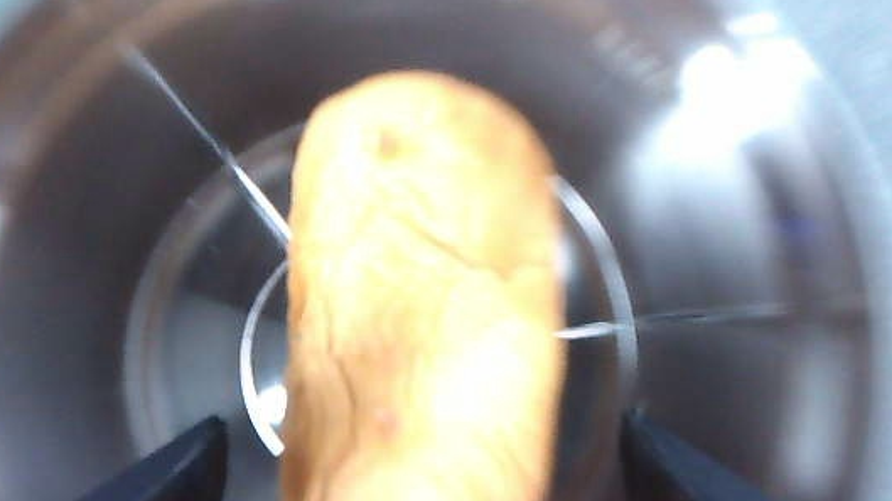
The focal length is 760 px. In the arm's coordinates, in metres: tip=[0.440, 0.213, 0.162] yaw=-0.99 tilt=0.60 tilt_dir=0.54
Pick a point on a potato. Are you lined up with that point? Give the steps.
Potato: at (427, 370)
Spot straight below the gripper: (429, 439)
Error right in the picture ≈ 0.000 m
Error up in the picture ≈ 0.011 m
Picture right, in the arm's axes = (cos(yaw), sin(yaw)) = (cos(-0.99), sin(-0.99)) = (0.549, -0.836)
Picture up, in the arm's axes = (-sin(yaw), cos(yaw)) = (0.836, 0.549)
Move = error right * picture right + error up * picture up = 0.000 * (0.549, -0.836) + 0.011 * (0.836, 0.549) = (0.009, 0.006) m
Target = tip + move = (0.440, 0.213) + (0.009, 0.006) = (0.449, 0.219) m
Distance to move = sqrt(0.009^2 + 0.006^2) = 0.011 m
Lined up (within 0.02 m)? 0.011 < 0.02, so yes
